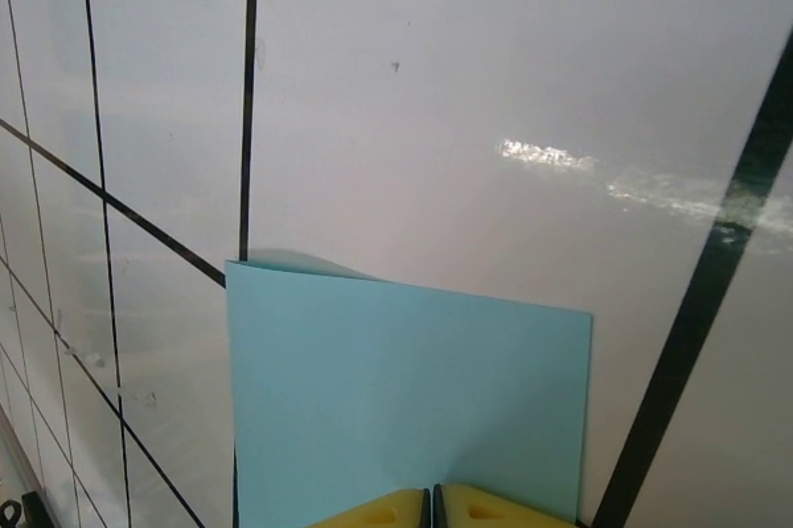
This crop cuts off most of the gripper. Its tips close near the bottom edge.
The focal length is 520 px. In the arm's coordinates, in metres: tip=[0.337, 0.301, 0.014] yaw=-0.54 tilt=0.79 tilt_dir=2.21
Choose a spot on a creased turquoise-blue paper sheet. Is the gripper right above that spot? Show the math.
Creased turquoise-blue paper sheet: at (377, 388)
Spot straight below the gripper: (445, 507)
Error right in the image ≈ -0.016 m
Error up in the image ≈ 0.021 m
Image right, in the arm's axes = (cos(yaw), sin(yaw)) = (cos(-0.54), sin(-0.54)) = (0.858, -0.514)
Image up, in the arm's axes = (-sin(yaw), cos(yaw)) = (0.514, 0.858)
Move = error right · image right + error up · image up = -0.016 · (0.858, -0.514) + 0.021 · (0.514, 0.858) = (-0.003, 0.026) m
Goal = tip + move = (0.337, 0.301) + (-0.003, 0.026) = (0.334, 0.327) m
Length of the move = √((-0.003)² + 0.026²) = 0.026 m
Lined up (within 0.02 m)? 0.026 ≥ 0.02, so no
